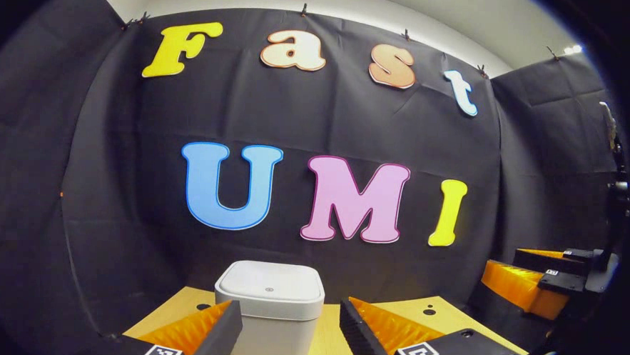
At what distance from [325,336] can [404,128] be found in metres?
0.85

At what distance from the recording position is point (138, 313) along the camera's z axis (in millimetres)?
570

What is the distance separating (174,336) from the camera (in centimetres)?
6.9

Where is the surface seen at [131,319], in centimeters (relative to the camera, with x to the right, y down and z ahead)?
(-74.8, 65.6, 52.7)

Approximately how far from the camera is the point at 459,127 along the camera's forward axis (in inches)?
31.90

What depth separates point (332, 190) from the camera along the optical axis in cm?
73.6

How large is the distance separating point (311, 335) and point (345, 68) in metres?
0.92

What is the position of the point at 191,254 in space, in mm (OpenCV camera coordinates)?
(-442, 311, 691)

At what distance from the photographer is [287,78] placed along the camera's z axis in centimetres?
73.6

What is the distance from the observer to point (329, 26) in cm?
78.0

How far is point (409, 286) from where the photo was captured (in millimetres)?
810

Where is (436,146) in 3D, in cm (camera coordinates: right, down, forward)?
(47.0, -14.2, 79.0)

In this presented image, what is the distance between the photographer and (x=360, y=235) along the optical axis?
757mm

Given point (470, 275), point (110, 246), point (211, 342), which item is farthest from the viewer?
point (470, 275)

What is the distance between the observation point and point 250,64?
721 millimetres

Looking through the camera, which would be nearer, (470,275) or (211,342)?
(211,342)

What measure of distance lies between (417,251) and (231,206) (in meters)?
0.72

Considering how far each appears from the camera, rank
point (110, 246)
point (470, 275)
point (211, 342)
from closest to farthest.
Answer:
point (211, 342) < point (110, 246) < point (470, 275)

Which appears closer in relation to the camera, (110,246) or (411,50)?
(110,246)

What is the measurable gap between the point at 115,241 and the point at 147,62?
2.684ft

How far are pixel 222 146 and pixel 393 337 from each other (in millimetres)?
720

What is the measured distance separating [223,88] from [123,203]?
23.76 inches

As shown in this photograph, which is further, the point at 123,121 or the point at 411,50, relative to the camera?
the point at 411,50
